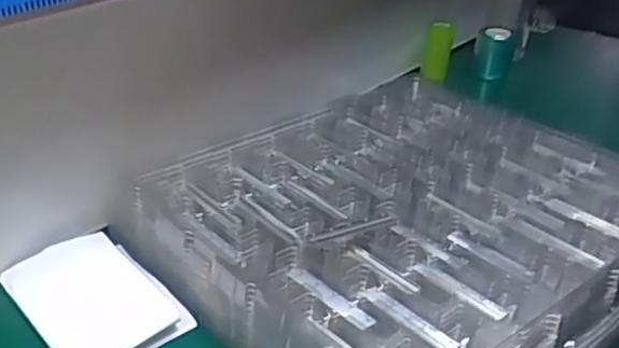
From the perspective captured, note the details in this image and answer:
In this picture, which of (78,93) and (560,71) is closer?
(78,93)

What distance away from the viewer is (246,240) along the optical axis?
22.58 inches

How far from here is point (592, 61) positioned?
3.922 ft

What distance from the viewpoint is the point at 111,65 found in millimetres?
617

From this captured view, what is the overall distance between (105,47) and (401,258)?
0.321 metres

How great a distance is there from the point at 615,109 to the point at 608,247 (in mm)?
718

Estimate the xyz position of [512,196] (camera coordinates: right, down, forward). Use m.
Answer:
(0.192, 0.022, 0.662)

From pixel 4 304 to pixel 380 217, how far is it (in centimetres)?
33.5

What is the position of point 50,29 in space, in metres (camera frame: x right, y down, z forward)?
(-0.216, -0.120, 0.551)

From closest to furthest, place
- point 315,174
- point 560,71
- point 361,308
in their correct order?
1. point 361,308
2. point 315,174
3. point 560,71

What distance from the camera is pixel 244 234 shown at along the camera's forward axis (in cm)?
58.1

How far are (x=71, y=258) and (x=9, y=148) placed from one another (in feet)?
0.367

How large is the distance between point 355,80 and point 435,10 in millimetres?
233

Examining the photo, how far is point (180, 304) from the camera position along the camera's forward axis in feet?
1.816

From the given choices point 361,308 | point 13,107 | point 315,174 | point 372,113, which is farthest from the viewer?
point 372,113

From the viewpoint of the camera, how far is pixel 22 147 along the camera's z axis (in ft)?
1.905

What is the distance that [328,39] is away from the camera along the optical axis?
0.901 metres

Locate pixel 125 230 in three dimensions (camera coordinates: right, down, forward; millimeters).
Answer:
(-174, 53, 621)

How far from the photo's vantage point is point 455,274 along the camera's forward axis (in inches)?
22.00

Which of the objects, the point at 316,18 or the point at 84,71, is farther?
the point at 316,18

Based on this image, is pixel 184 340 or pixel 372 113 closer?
pixel 184 340

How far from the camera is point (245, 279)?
19.88 inches

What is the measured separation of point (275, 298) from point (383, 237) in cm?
12.5
